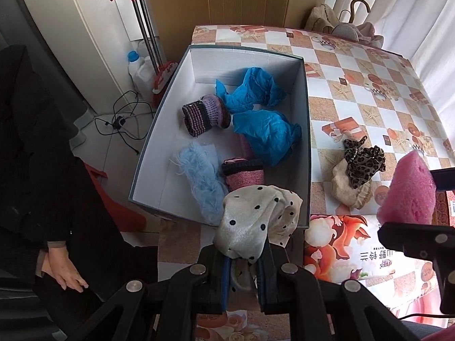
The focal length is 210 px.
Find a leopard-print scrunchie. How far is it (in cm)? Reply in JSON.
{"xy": [365, 162], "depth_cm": 29.9}
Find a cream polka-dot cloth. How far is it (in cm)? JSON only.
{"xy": [257, 212], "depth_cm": 8.9}
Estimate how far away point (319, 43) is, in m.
0.474
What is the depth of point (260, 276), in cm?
7.6
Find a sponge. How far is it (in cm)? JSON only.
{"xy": [410, 200], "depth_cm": 10.0}
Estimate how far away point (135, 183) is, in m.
0.218
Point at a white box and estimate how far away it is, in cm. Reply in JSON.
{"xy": [159, 189], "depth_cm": 29.7}
